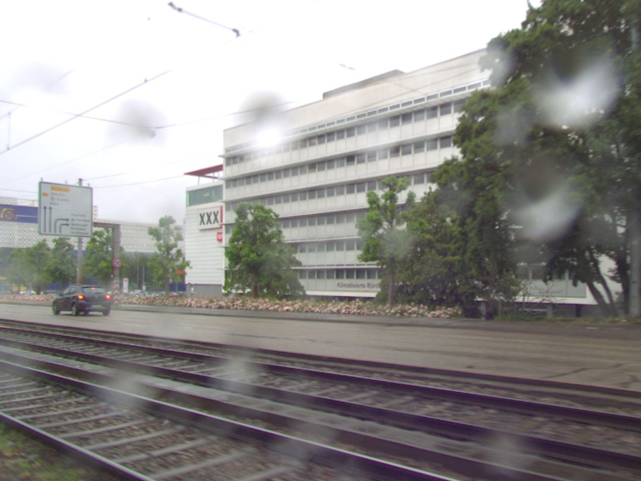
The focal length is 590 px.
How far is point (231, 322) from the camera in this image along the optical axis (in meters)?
24.7

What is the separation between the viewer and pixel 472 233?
79.1 ft

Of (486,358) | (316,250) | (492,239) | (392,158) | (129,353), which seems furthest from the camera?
(316,250)

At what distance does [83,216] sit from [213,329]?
26298mm

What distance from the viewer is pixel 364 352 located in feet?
40.8

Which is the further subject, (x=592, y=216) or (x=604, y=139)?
(x=592, y=216)

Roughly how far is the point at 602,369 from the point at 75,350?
12.0 meters

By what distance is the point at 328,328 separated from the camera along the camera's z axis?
20.4 metres

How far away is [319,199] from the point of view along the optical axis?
250 ft

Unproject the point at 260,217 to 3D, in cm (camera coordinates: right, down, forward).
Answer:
(-356, -133, 3600)

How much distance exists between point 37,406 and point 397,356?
3559cm

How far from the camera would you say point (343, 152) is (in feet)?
234

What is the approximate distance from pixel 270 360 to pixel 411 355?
2878 millimetres

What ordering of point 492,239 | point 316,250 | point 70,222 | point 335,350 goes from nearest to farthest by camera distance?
point 335,350, point 492,239, point 70,222, point 316,250

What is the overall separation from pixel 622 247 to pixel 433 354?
15414 mm

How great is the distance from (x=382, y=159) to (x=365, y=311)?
138 ft

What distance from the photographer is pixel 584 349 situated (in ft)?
41.9

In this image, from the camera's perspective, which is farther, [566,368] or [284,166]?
[284,166]

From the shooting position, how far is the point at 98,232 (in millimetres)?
53320

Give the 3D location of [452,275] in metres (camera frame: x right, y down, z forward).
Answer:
(9.96, 2.55, 43.06)

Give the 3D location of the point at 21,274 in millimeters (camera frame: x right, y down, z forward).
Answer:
(-35194, 4079, 73107)

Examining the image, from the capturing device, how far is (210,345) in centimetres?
1385

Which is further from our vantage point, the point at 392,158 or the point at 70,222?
the point at 392,158
